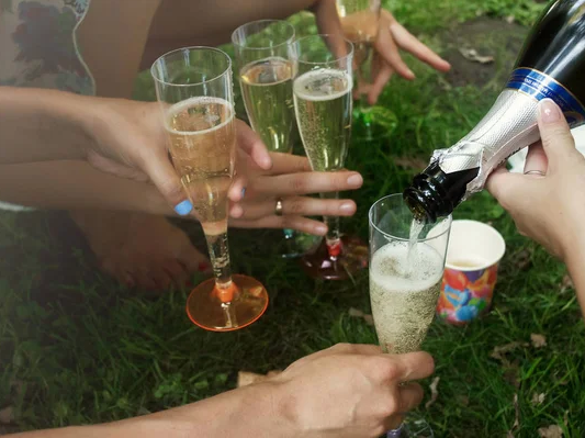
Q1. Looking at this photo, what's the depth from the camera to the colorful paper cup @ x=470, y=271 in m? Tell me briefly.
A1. Maybe 0.894 m.

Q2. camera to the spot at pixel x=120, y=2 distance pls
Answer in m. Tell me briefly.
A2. Estimated at 0.947 m.

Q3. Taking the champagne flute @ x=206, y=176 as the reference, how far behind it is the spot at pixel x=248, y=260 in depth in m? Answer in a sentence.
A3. It's 0.247 m farther away.

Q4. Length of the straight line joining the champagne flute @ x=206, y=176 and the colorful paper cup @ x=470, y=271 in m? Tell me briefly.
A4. Just about 0.250 m.

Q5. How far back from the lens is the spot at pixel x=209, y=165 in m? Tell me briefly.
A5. About 0.765 m from the camera.

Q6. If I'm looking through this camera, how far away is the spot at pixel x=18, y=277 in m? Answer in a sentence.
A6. I'd estimate 1.030 m.

